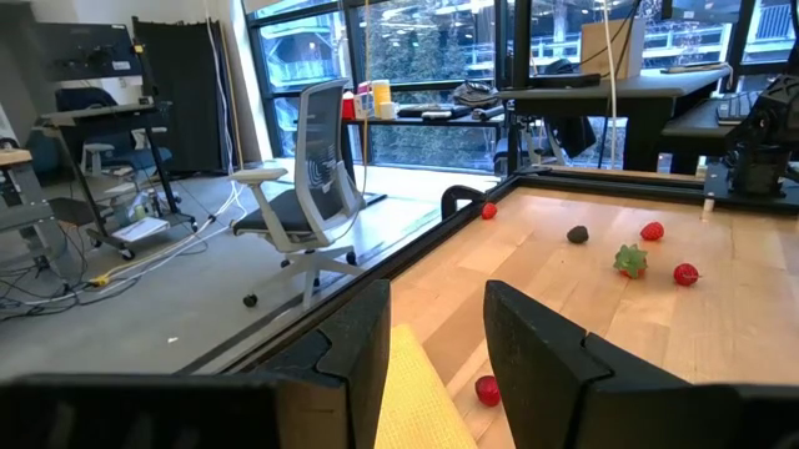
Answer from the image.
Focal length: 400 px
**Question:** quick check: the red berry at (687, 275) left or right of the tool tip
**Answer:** For the red berry at (687, 275), it's right.

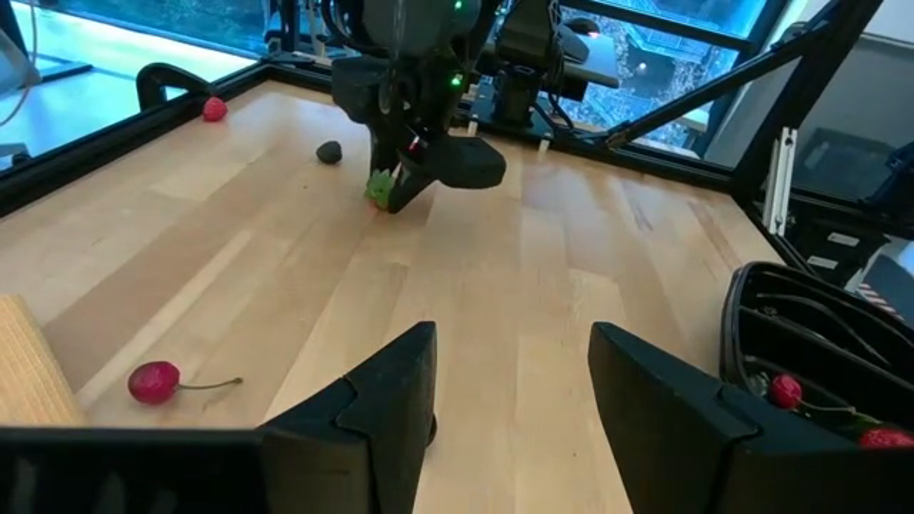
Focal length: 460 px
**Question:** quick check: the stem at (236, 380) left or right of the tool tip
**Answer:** For the stem at (236, 380), it's left.

